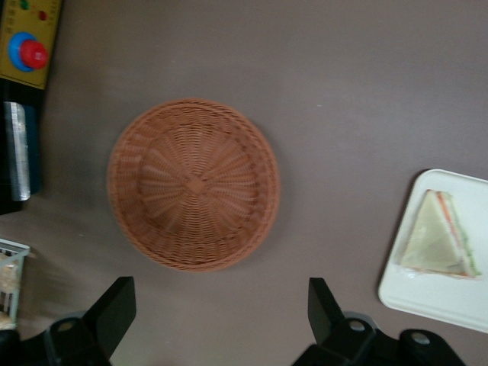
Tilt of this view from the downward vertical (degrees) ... 9
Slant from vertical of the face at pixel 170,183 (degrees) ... 89
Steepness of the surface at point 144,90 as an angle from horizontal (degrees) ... 0
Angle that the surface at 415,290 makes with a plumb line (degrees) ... 90
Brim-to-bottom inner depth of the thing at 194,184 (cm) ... 5
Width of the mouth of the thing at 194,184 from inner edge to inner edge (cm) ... 27
